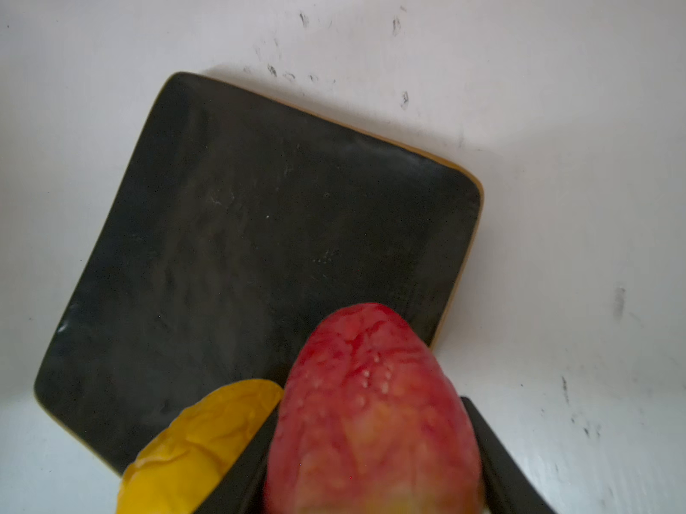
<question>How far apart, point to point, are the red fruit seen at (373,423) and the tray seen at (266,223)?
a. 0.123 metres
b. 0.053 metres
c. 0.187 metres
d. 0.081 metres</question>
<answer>a</answer>
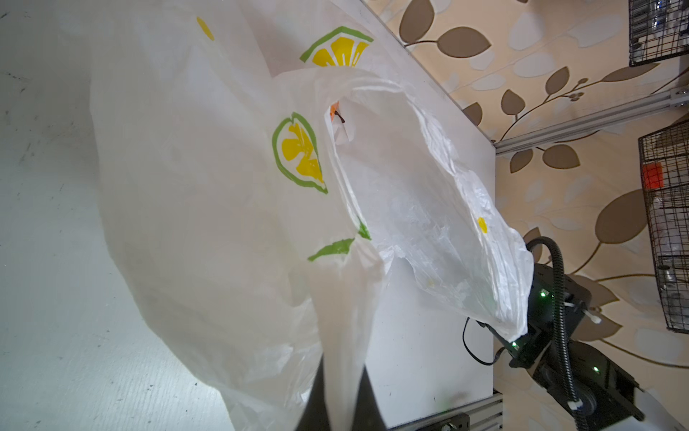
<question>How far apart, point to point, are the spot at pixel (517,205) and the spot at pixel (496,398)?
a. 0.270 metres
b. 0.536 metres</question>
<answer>b</answer>
